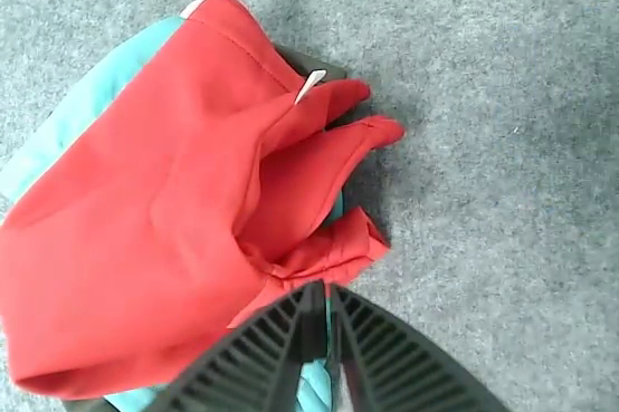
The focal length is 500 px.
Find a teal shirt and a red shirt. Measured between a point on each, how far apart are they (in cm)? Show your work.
Teal shirt: pixel (68, 130), depth ≈ 27.8 cm
Red shirt: pixel (146, 220), depth ≈ 17.5 cm
Offset in the image plane ≈ 9.7 cm
Depth offset = 27.8 − 17.5 = 10.3 cm
Total distance = √(offset in the image plane² + depth offset²) = √(9.7² + 10.3²) = 14.1 cm
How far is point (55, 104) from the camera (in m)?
0.363
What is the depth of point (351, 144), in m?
0.226
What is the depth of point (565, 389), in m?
0.261
